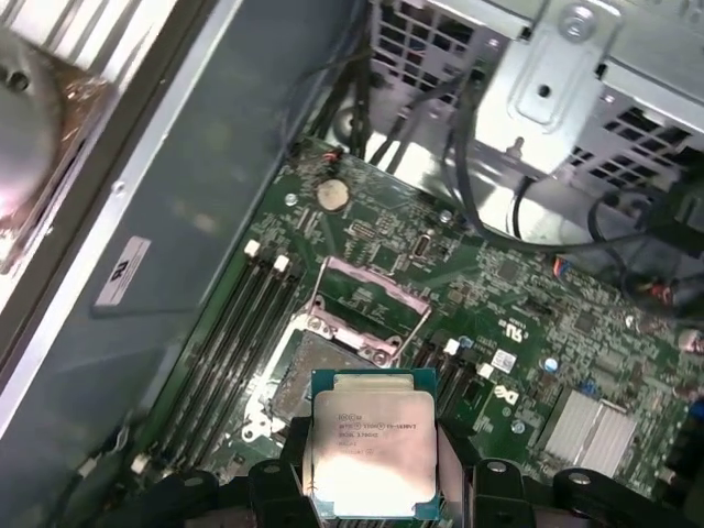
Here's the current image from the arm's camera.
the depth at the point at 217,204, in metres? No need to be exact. It's 0.23 metres away.
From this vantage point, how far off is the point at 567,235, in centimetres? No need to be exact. 29 centimetres.
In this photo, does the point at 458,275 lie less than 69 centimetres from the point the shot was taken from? yes
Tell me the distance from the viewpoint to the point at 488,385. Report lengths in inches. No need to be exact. The depth is 10 inches.
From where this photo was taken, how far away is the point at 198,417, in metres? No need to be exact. About 0.28 metres.
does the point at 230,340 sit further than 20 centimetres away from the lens yes
